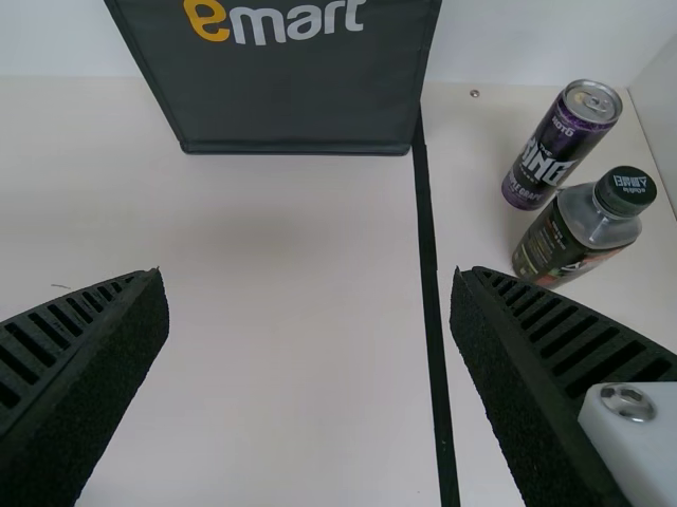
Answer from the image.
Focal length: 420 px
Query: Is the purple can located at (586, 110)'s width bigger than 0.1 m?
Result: Nope
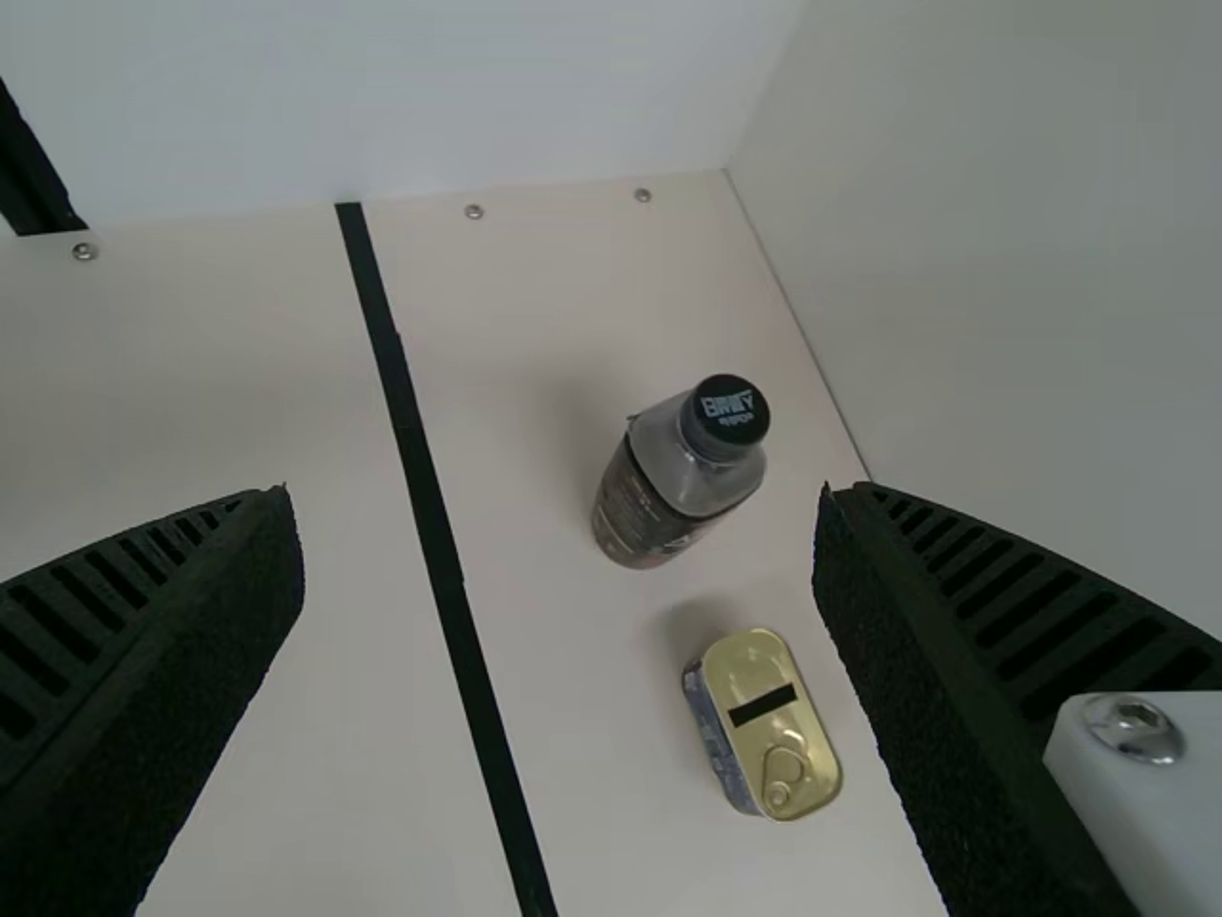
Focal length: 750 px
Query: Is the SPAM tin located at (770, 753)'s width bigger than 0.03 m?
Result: Yep
